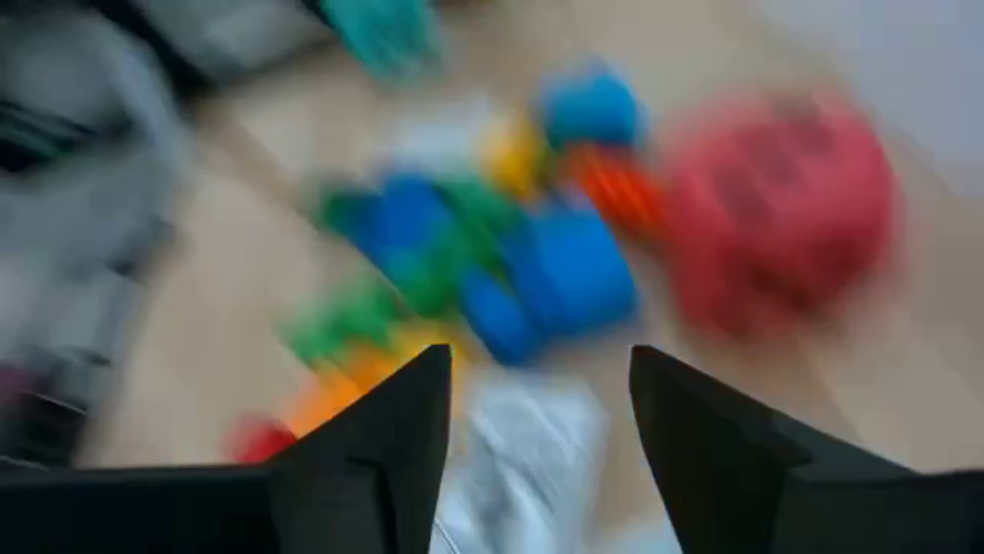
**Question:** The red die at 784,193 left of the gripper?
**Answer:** no

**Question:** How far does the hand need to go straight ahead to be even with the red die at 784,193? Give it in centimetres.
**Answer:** 10.2 cm

